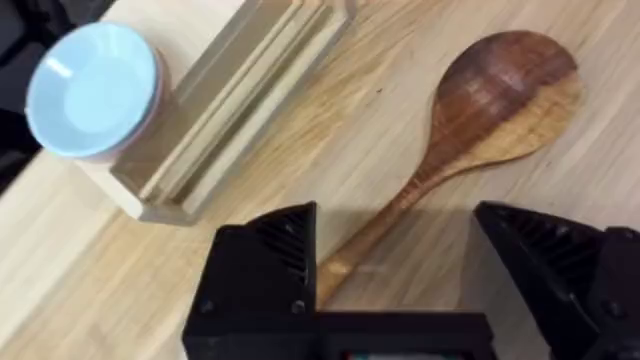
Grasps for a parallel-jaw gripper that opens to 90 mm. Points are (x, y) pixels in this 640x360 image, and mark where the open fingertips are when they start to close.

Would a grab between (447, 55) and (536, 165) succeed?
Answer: Yes

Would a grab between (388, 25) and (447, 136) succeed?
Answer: No

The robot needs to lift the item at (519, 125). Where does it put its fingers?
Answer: [[425, 70], [499, 183]]

